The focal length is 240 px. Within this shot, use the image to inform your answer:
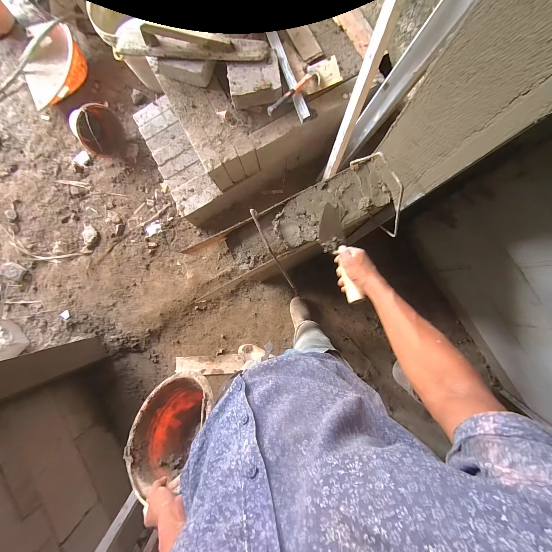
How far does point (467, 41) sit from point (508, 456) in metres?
0.502

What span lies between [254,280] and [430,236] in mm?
905

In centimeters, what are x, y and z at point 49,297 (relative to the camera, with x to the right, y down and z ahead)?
(-129.0, 12.2, 138.2)

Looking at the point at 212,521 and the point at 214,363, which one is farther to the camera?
the point at 214,363

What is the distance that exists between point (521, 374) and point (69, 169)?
2.575 metres

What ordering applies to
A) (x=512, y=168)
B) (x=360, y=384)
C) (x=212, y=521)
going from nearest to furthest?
(x=212, y=521), (x=360, y=384), (x=512, y=168)

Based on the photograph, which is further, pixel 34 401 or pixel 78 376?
pixel 78 376

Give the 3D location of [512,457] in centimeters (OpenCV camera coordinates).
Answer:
(19.8, 15.2, 20.3)

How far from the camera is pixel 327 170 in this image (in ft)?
3.541

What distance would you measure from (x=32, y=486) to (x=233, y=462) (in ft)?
4.138

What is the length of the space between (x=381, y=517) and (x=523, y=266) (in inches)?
40.60

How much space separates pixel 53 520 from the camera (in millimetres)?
947

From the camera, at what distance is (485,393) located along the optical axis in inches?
12.29

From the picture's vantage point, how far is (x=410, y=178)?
57.1 centimetres

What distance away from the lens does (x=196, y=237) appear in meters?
1.391

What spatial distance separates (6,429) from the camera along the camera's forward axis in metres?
0.915

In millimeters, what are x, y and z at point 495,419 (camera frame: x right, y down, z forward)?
(220, 144, 243)

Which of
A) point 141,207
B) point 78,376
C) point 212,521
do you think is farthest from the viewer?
point 141,207

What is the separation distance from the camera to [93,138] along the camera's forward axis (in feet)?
4.229

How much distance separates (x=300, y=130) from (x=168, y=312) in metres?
1.120

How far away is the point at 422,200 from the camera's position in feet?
3.415

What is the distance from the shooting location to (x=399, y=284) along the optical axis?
1.472m

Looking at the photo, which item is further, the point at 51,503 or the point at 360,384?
the point at 51,503
